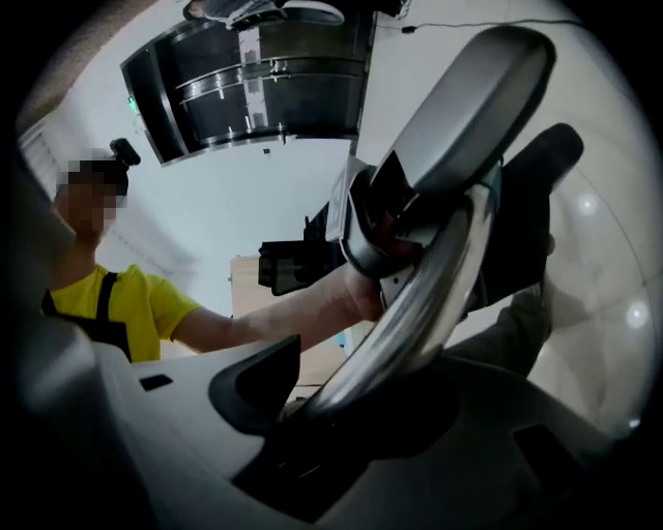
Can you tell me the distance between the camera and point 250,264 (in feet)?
5.425

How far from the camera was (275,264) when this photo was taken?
4.664ft

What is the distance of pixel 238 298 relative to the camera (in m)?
1.669

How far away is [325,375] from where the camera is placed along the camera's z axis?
179.9cm

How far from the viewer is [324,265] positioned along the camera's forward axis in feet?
4.879

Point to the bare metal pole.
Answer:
[414,311]
